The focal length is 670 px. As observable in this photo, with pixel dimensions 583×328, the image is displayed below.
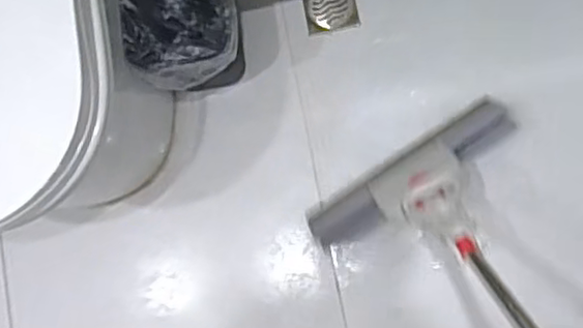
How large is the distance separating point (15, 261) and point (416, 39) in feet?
2.734

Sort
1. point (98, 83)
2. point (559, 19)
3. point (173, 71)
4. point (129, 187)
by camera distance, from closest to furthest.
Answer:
point (98, 83) → point (173, 71) → point (559, 19) → point (129, 187)

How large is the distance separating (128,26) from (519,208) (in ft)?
2.353

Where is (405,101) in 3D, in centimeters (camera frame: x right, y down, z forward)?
(21.0, -11.5, 121.6)

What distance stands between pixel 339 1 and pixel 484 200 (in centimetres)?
45.0

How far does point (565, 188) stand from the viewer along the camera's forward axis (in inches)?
44.96

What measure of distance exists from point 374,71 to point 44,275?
704 mm

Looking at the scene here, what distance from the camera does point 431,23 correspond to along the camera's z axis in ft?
3.987

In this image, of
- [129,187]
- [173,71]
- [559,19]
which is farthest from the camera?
[129,187]

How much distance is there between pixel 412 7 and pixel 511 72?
0.711 ft

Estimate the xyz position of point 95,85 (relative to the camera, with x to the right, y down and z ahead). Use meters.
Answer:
(-0.244, -0.100, 0.859)

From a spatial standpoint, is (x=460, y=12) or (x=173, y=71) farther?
(x=460, y=12)

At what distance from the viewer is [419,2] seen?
3.984 feet

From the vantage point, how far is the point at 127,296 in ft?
4.096

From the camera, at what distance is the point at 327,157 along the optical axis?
1203 mm

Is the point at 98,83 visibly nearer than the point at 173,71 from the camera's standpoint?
Yes

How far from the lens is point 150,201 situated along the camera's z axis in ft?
4.139

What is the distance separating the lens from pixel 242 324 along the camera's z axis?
3.964 ft

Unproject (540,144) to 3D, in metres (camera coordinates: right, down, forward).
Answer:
(0.437, -0.035, 1.149)

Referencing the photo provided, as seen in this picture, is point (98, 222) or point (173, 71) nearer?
point (173, 71)

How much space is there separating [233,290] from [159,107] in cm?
35.8

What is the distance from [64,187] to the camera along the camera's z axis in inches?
34.48

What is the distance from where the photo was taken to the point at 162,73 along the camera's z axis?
1017 millimetres
